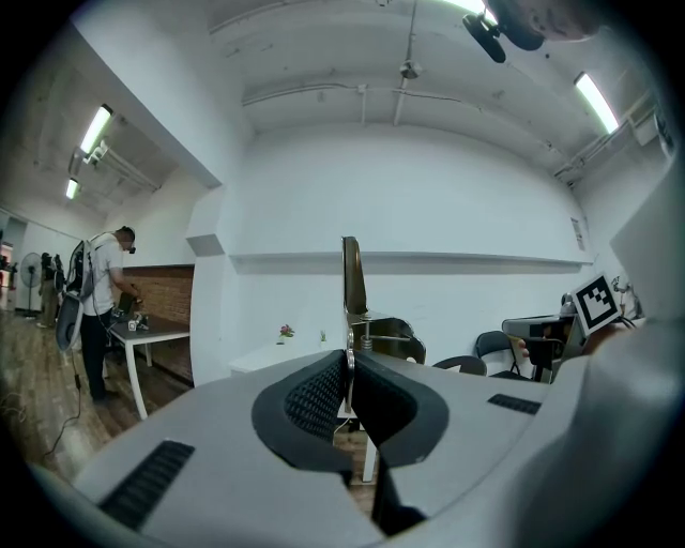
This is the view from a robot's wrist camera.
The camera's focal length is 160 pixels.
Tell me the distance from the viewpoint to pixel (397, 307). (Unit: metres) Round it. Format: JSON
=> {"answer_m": 1.3}
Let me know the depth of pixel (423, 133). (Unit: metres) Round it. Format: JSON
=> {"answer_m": 1.5}
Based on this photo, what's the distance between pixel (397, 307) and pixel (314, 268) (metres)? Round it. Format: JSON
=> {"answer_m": 0.8}
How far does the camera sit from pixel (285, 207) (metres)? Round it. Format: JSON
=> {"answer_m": 1.4}
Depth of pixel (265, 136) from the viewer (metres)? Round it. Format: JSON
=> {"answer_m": 1.6}
